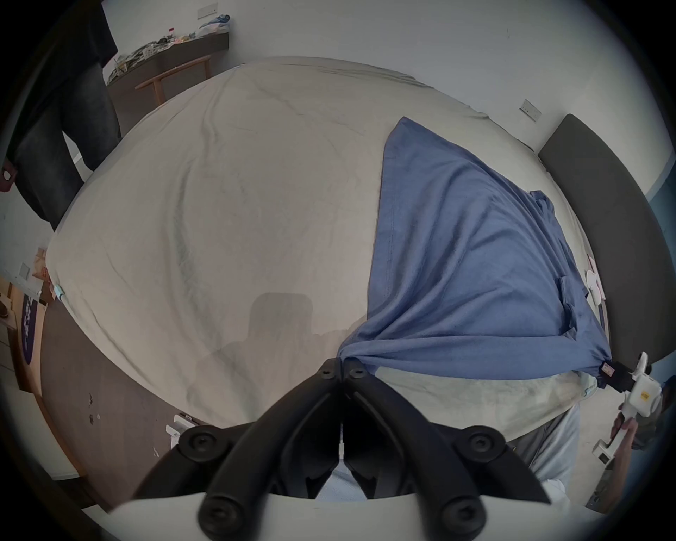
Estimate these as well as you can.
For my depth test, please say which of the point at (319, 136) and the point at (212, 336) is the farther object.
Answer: point at (319, 136)
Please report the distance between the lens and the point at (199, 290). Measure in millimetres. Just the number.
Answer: 195
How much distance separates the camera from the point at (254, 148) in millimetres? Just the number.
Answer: 266
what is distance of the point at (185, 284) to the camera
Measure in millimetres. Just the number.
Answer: 194
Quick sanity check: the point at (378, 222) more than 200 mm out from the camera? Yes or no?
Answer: Yes
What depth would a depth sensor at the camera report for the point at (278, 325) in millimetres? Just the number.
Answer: 196
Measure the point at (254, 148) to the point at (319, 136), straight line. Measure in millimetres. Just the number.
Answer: 114
